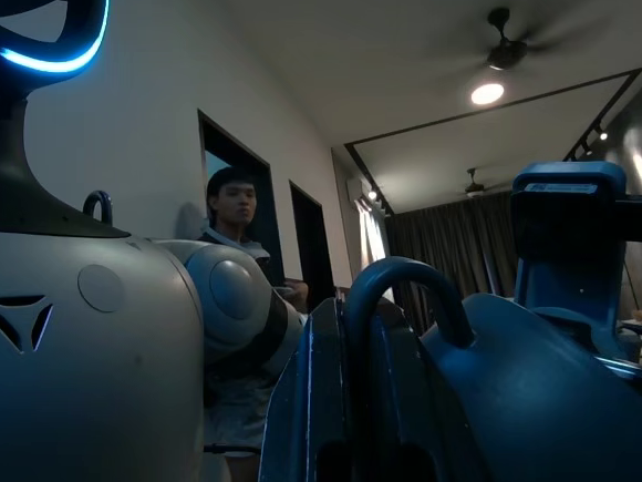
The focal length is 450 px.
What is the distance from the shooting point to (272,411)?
3.03 inches

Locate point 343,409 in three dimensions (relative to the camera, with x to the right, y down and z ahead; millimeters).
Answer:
(4, 26, 70)

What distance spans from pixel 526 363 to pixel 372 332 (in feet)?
0.13

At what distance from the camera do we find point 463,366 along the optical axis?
104 millimetres

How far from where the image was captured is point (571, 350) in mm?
97

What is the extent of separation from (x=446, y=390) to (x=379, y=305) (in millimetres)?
23

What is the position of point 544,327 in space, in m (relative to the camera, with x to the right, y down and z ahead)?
(0.049, 0.019, 0.100)

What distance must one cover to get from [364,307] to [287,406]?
0.03 meters

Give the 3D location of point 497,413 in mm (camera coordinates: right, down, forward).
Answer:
(41, 40, 106)

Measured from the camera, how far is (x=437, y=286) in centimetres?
10.3

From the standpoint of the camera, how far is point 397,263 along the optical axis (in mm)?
96

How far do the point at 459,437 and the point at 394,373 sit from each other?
0.044 ft

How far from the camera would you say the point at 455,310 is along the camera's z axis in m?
0.10

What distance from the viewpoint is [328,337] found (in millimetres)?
83

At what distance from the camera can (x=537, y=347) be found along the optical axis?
0.10m

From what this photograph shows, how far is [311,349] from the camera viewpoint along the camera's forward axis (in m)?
0.08
